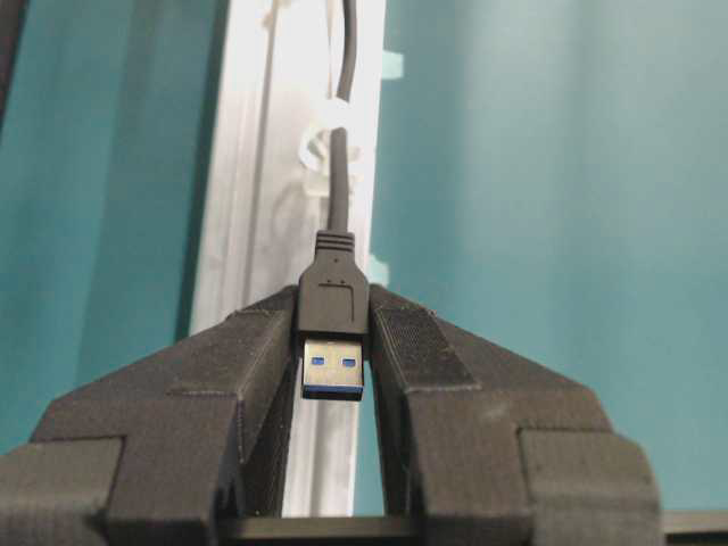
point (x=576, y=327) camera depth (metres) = 0.283
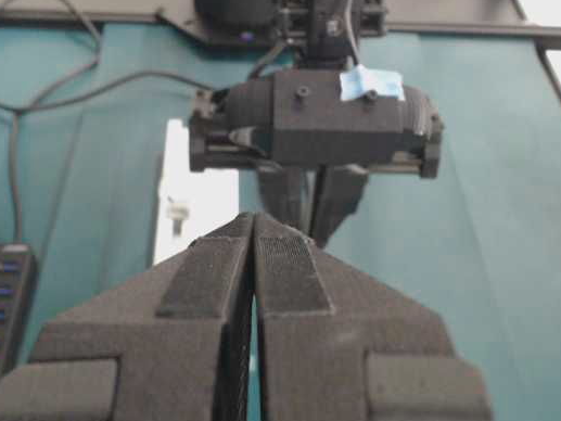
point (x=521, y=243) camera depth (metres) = 0.561
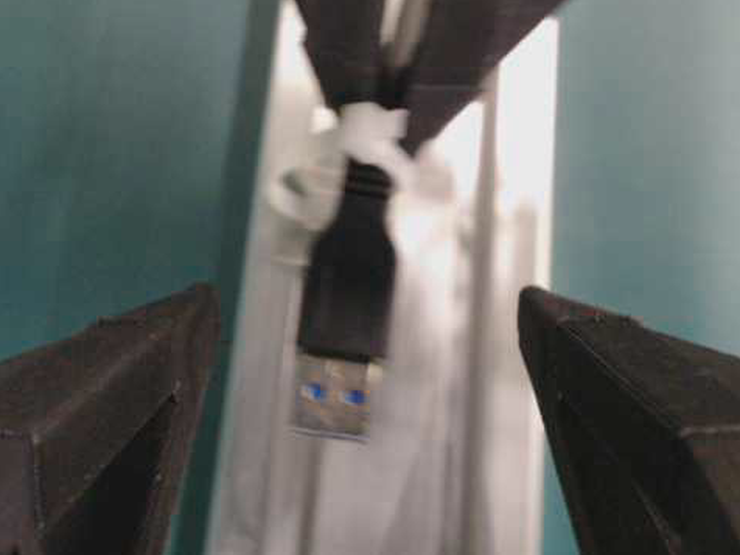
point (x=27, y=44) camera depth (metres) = 0.233
